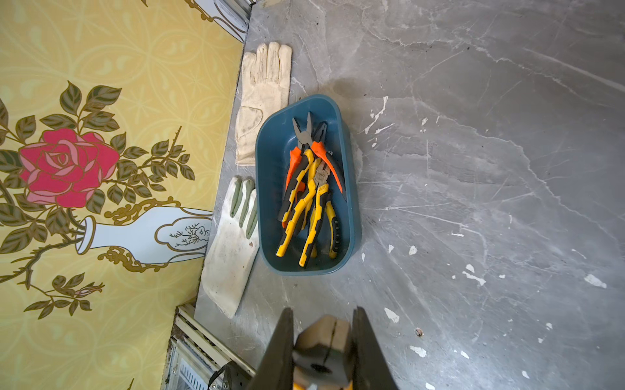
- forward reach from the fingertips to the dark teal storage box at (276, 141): 0.328 m
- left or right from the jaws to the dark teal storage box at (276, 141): left
